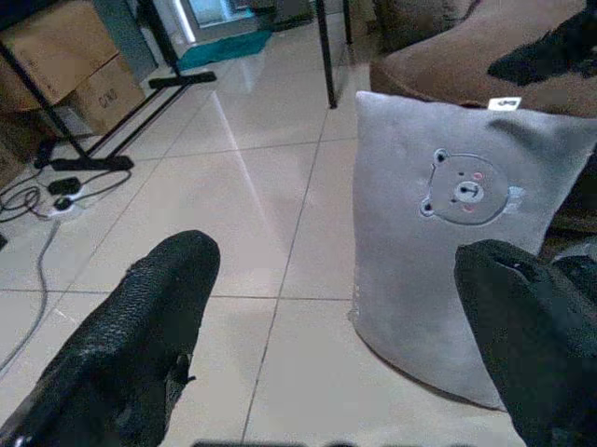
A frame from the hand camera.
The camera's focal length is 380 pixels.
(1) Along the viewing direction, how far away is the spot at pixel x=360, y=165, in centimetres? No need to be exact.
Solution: 50 cm
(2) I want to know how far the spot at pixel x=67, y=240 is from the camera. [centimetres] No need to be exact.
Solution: 109 cm
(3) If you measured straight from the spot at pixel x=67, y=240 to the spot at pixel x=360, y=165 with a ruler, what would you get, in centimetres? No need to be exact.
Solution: 97 cm
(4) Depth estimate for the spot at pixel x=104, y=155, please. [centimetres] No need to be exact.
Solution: 143 cm
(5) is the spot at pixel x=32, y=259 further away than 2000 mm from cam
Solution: no
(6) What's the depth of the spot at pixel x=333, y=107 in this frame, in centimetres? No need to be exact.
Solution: 129 cm
